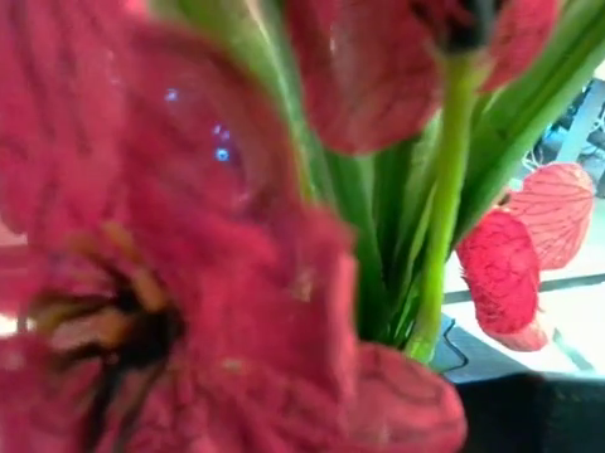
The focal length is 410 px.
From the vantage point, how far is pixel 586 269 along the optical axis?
1.874m

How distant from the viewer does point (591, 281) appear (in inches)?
71.14

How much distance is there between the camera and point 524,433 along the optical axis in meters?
0.037

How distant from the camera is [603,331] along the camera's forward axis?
5.109ft

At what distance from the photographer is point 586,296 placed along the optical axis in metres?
1.717

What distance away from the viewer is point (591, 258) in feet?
6.366
